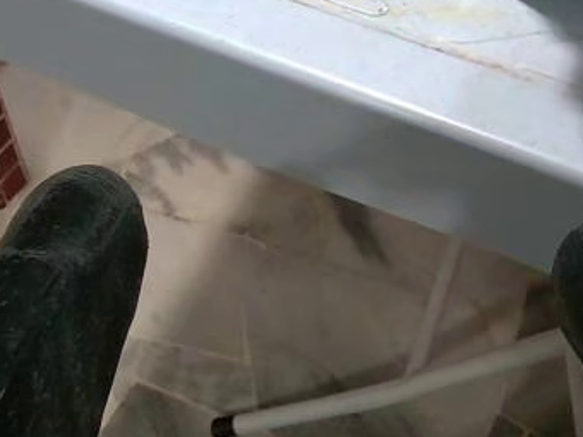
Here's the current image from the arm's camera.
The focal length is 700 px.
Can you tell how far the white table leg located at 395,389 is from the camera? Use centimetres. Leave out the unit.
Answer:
77.7
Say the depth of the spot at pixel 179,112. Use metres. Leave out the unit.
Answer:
0.208
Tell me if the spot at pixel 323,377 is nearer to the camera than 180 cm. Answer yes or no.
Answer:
Yes
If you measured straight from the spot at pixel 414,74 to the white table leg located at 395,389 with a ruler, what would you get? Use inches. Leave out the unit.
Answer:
25.3
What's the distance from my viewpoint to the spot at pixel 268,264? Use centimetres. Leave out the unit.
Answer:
96.2
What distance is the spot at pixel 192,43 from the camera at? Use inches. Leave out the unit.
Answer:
7.4
